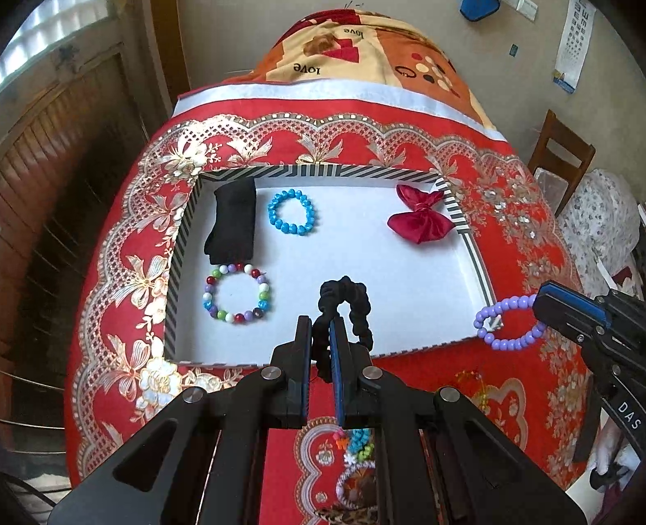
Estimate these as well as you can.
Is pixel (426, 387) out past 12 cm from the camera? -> yes
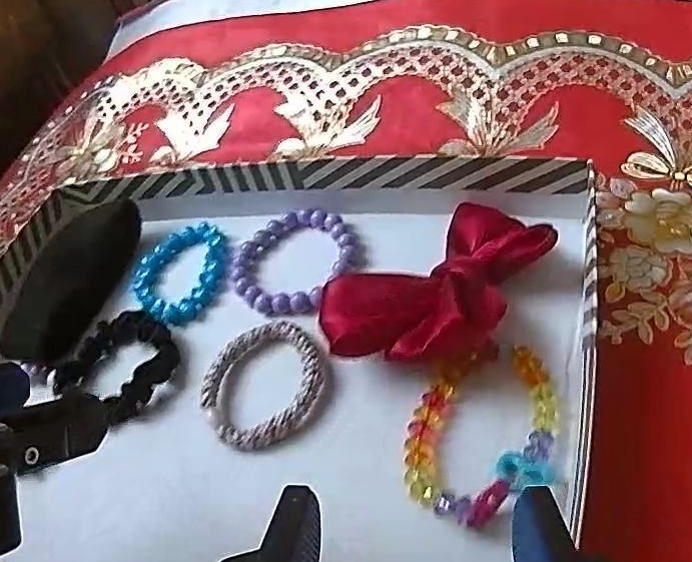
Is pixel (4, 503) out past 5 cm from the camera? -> yes
